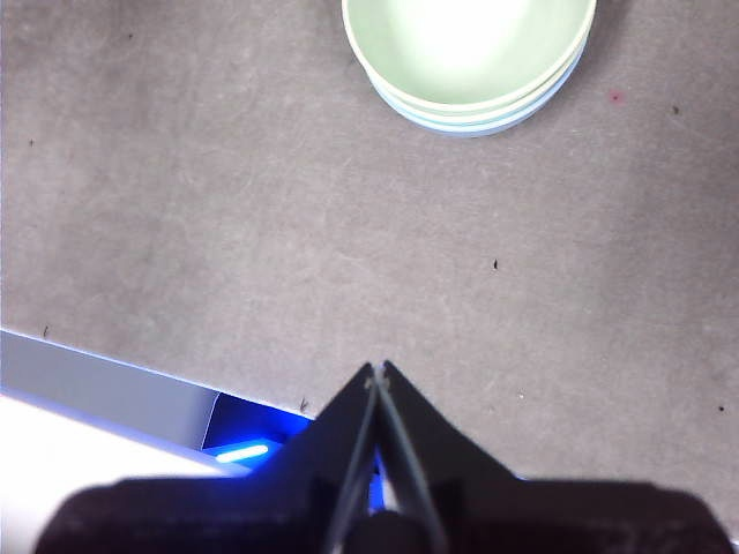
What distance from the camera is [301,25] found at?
395mm

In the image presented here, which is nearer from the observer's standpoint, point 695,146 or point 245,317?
point 695,146

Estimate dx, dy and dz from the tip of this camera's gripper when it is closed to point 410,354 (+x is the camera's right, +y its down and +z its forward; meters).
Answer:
(0.022, 0.028, 0.218)

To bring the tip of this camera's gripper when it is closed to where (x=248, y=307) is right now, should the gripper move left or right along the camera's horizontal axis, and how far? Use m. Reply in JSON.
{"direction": "left", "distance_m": 0.095}

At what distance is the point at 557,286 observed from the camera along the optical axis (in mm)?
337

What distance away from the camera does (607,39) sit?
0.347 m

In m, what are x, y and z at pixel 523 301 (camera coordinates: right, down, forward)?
(0.095, 0.017, 0.340)

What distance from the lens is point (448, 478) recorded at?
78 millimetres

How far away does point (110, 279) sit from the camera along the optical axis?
40.6 cm

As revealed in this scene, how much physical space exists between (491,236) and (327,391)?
0.155 meters

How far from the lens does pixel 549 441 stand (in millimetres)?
328

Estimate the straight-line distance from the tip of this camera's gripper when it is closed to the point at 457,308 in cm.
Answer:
22.2

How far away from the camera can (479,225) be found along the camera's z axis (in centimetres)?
35.1

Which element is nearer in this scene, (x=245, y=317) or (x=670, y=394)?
(x=670, y=394)

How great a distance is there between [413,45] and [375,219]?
0.126 metres

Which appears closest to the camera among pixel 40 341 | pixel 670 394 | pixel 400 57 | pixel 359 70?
pixel 670 394

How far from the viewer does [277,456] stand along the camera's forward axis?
0.086 meters

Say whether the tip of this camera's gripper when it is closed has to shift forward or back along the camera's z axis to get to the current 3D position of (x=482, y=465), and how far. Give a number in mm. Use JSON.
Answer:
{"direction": "back", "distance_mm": 51}

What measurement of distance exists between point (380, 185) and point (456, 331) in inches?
4.57

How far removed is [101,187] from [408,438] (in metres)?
0.408

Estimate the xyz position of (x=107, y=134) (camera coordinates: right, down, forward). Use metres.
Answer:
(-0.218, -0.113, 0.421)

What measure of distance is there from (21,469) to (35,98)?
0.303 m

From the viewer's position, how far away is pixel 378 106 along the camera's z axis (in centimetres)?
37.6

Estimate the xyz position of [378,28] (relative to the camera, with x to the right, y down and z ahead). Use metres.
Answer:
(0.000, -0.161, 0.339)

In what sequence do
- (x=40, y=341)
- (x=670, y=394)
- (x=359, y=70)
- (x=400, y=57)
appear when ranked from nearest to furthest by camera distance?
(x=670, y=394) < (x=400, y=57) < (x=359, y=70) < (x=40, y=341)

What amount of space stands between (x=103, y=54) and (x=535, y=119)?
1.146 feet

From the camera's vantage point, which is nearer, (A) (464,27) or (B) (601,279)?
(B) (601,279)
